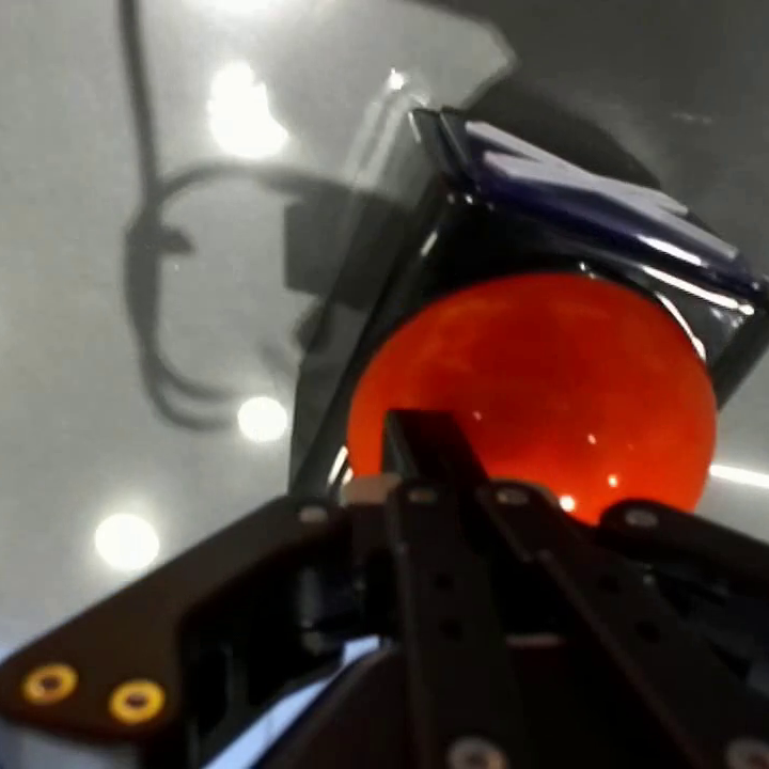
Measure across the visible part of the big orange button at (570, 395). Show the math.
Actual size ≈ 7.7 cm
Edges: (373, 356), (716, 425)
Apparent size = √((716 - 373)² + (425 - 356)²) = 350 px
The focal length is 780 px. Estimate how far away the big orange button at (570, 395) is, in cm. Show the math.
Distance from the camera = focal length × actual size / apparent size = 780 × 7.7 / 350 = 17.2 cm
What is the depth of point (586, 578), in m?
0.099
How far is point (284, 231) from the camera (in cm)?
26.7
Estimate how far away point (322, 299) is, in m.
0.279
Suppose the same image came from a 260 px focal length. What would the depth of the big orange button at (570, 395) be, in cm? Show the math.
Distance from the camera = focal length × actual size / apparent size = 260 × 7.7 / 350 = 5.7 cm
